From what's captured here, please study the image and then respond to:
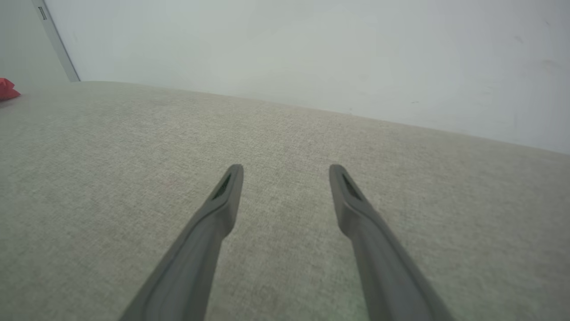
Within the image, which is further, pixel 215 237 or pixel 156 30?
pixel 156 30

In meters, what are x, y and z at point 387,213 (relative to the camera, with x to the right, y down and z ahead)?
(0.063, 0.033, 0.131)

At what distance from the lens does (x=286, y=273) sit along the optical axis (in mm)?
101

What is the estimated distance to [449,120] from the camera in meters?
0.382

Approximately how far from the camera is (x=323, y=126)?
0.240 m

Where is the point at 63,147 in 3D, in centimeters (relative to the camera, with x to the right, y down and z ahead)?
(-20.6, -1.0, 19.4)

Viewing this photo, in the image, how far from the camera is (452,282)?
3.79 inches

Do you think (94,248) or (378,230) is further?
(94,248)

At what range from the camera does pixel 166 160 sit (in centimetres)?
17.6

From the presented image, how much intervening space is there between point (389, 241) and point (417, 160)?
0.139 m

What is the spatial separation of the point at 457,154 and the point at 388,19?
27.1 centimetres

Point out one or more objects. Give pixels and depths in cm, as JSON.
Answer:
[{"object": "pale wall", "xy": [311, 45], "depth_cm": 41.3}]

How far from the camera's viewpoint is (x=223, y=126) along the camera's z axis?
0.231 m

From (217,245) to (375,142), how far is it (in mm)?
177

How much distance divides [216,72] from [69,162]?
0.417 meters

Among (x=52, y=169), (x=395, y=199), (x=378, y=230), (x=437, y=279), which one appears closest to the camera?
(x=378, y=230)

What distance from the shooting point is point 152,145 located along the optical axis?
0.640 ft

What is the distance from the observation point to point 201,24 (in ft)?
1.588
